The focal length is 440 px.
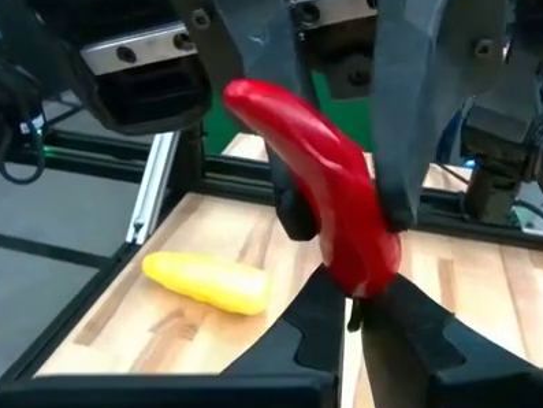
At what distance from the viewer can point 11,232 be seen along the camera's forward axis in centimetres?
188.0

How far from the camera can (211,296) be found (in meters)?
0.383

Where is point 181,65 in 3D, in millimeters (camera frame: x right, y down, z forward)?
(-31, -49, 162)

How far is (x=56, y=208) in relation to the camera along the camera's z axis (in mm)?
2017

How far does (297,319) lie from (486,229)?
18.60 inches

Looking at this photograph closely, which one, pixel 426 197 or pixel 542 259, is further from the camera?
pixel 426 197

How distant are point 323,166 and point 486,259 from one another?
0.460 m

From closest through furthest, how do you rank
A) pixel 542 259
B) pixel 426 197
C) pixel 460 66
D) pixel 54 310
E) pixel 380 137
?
pixel 380 137
pixel 460 66
pixel 54 310
pixel 542 259
pixel 426 197

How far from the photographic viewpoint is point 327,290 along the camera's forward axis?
0.087 metres

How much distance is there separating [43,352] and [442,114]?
359 millimetres

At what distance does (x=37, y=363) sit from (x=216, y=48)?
317 millimetres

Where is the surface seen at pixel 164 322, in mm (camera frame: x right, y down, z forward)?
(-88, 99, 382)

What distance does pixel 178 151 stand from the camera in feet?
1.739

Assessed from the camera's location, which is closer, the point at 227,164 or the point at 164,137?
the point at 164,137

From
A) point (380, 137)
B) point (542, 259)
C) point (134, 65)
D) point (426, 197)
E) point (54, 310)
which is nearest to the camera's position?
point (380, 137)

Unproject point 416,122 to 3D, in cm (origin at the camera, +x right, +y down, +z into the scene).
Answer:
(2.6, -1.4, 7.6)

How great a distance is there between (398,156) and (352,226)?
0.53 inches

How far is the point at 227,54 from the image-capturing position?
0.411 feet

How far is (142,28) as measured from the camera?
150mm

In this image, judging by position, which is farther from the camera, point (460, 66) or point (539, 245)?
point (539, 245)

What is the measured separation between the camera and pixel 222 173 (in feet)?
1.902

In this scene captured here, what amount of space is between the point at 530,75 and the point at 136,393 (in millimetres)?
456

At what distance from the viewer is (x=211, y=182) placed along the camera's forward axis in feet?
1.815
